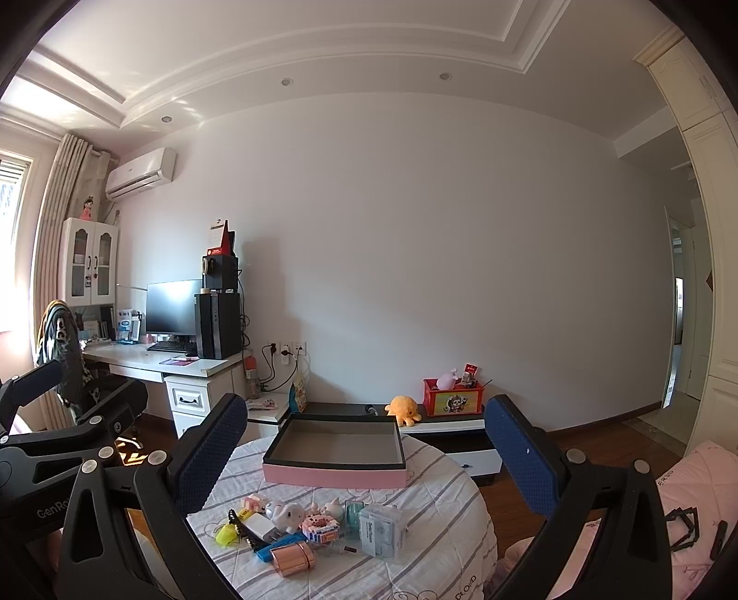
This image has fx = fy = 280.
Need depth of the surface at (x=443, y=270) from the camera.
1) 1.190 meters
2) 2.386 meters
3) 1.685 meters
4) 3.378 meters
3) 1.685 meters

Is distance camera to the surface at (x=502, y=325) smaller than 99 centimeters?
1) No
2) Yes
1) No

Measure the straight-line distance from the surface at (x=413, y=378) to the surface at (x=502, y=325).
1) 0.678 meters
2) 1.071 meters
1) 0.678 meters

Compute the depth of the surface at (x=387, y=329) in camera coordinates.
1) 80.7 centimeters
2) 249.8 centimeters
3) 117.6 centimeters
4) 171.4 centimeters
4) 171.4 centimeters

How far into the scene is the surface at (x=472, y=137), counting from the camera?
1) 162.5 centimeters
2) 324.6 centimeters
1) 162.5 centimeters

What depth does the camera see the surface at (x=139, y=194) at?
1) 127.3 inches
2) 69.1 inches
2) 69.1 inches

